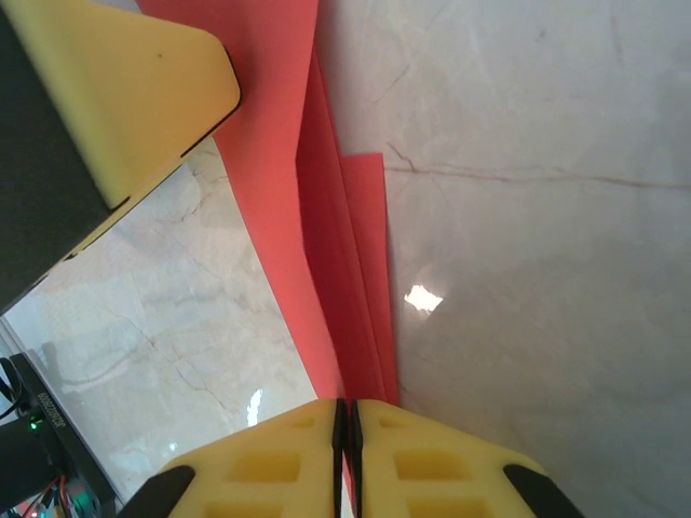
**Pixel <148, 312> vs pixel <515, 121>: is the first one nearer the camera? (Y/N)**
N

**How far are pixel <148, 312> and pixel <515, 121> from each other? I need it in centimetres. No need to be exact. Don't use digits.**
sixteen centimetres

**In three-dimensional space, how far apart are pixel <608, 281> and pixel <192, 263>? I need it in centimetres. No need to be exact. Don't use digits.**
twelve centimetres

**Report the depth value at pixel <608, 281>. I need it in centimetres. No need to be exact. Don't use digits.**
six centimetres

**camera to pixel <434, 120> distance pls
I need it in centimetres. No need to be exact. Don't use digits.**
seven centimetres

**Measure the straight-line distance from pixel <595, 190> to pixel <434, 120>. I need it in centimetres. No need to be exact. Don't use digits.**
three centimetres

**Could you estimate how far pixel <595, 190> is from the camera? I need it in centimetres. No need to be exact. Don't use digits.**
six centimetres

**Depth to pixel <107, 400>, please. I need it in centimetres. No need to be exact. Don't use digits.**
twenty-five centimetres

